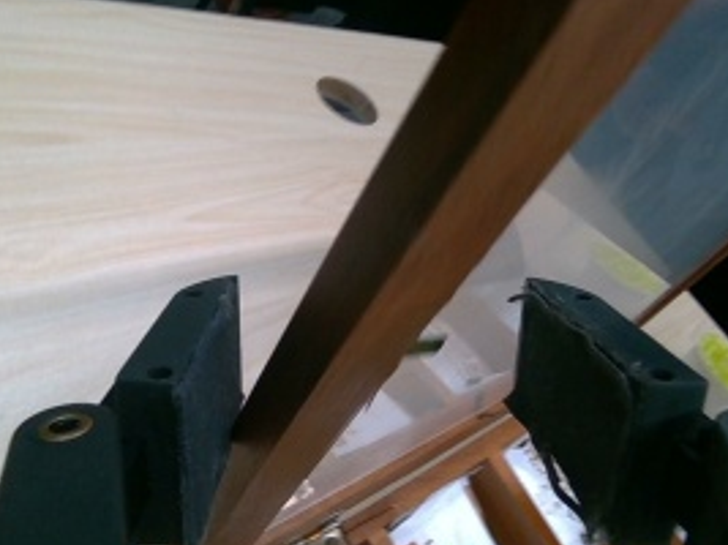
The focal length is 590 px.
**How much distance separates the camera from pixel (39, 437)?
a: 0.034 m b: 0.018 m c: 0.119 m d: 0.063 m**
d

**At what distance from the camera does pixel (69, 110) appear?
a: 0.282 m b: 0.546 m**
a

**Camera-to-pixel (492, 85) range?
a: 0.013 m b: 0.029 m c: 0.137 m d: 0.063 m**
d

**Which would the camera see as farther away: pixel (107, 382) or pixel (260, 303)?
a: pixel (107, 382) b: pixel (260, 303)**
b

